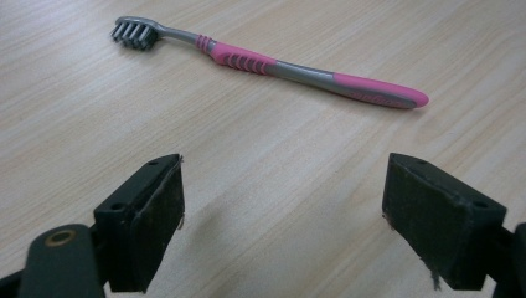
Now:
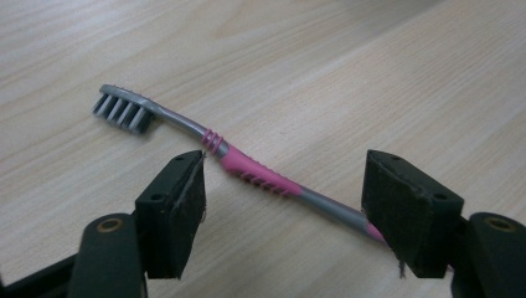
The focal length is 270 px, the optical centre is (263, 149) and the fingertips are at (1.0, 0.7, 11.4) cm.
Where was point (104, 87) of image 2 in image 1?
[120, 19]
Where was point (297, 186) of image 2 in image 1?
[272, 59]
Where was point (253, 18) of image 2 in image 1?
out of view
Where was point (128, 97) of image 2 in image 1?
[137, 21]
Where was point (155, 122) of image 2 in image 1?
[160, 42]
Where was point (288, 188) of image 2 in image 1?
[266, 61]
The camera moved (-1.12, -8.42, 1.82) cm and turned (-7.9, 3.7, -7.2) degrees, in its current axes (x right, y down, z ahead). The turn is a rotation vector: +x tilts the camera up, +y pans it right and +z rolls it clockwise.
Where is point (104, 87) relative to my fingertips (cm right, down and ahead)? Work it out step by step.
In image 1: (120, 19)
Lens distortion: small
Corrected for the turn = (120, 19) rotated by (7.9, -3.7, 7.2) degrees = (105, -58)
Disparity in y = -58 − 87 = -145 px
Pixels from centre = -58 − 149 = -207 px
Depth = (focal length × move down − pixels from centre × move ahead) ÷ disparity = (270 × (-8.42) − (-207) × 1.82) ÷ (-145) = (-2273.4 − (-376.74)) ÷ (-145) = -1896.66 ÷ (-145) = 13.1 cm
Right of the camera = (x − centre x) × depth ÷ focal length = (104 − 263) × 13.1 ÷ 270 = -7.7 cm
Down from the camera = (y − centre y) × depth ÷ focal length = (87 − 149) × 13.1 ÷ 270 = -3.0 cm
Offset = (right, down, depth) − fingertips = (-7.7, -3.0, 13.1) − (1.0, 0.7, 11.4) = (-8.7, -3.7, 1.7) cm
Between the fingers? no
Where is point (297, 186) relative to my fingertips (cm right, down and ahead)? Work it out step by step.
In image 1: (272, 59)
Lens distortion: small
Corrected for the turn = (272, 59) rotated by (7.9, -3.7, 7.2) degrees = (269, 16)
Disparity in y = 16 − 186 = -170 px
Pixels from centre = 16 − 149 = -133 px
Depth = (focal length × move down − pixels from centre × move ahead) ÷ disparity = (270 × (-8.42) − (-133) × 1.82) ÷ (-170) = (-2273.4 − (-242.06)) ÷ (-170) = -2031.34 ÷ (-170) = 11.9 cm
Right of the camera = (x − centre x) × depth ÷ focal length = (297 − 263) × 11.9 ÷ 270 = 1.5 cm
Down from the camera = (y − centre y) × depth ÷ focal length = (186 − 149) × 11.9 ÷ 270 = 1.6 cm
Offset = (right, down, depth) − fingertips = (1.5, 1.6, 11.9) − (1.0, 0.7, 11.4) = (0.5, 0.9, 0.5) cm
Between the fingers? maybe
